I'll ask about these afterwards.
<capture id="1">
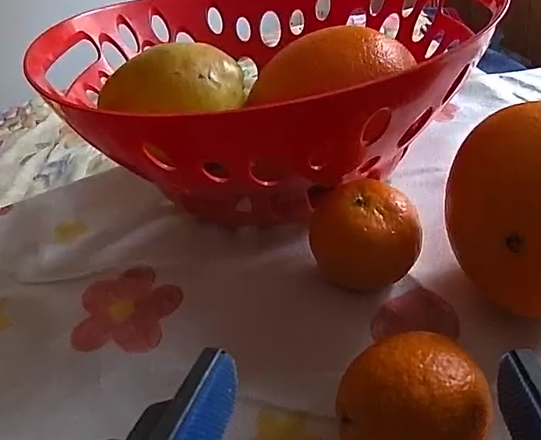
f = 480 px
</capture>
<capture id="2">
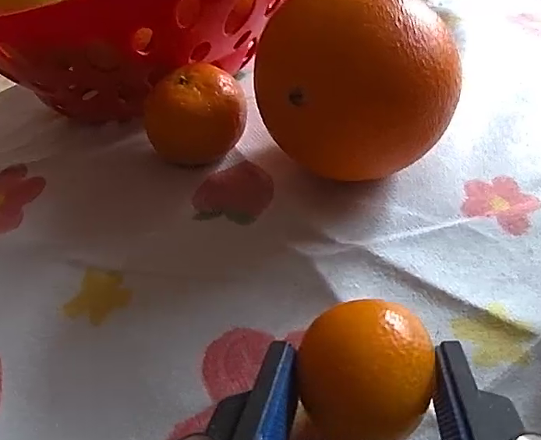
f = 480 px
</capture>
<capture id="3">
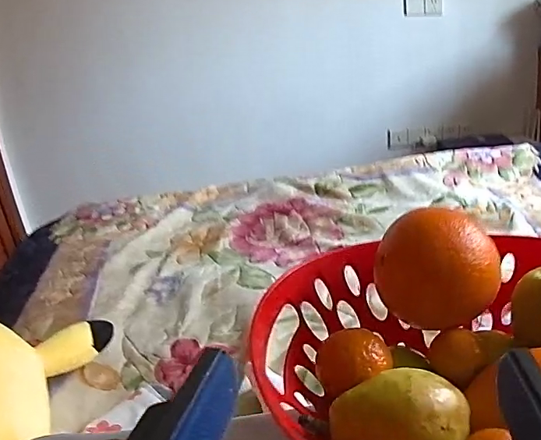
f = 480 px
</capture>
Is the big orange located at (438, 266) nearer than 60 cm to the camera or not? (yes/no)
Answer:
Yes.
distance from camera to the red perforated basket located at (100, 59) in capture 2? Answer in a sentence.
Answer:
I'd estimate 18.5 cm.
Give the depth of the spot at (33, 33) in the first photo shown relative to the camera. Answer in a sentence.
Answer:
I'd say 175.6 cm.
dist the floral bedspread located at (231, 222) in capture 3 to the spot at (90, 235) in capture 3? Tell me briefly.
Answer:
~36.9 cm
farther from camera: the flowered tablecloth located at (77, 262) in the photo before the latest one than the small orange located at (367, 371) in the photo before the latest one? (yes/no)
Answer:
Yes.
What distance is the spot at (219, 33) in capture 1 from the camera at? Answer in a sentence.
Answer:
That's 33.1 cm.
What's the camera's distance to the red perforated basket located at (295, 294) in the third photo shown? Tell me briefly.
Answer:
Estimated at 28.8 cm.
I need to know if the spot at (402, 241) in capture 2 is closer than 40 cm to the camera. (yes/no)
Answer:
Yes.
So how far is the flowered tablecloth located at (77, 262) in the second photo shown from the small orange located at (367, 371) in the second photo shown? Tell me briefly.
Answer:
Around 12.9 cm.
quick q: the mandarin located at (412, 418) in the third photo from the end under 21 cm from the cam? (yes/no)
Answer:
Yes.
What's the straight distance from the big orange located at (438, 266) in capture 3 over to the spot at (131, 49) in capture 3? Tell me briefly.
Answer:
Somewhere around 189.0 cm.
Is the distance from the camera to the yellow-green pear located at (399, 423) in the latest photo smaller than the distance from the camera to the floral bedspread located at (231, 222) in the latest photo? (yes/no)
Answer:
Yes.
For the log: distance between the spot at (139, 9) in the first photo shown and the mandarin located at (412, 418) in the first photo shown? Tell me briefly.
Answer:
About 29.6 cm.
